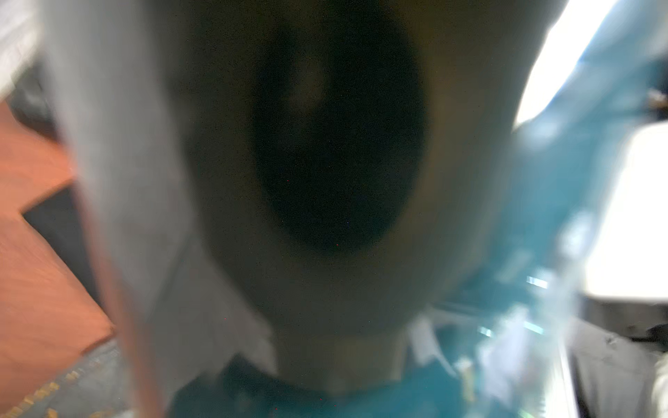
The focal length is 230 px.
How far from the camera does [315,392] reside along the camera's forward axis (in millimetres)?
68

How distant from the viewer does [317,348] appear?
8.0 centimetres

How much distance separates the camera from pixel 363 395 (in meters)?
0.080

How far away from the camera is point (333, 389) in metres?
0.075

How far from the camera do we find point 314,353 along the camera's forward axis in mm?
79

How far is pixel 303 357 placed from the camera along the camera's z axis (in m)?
0.077
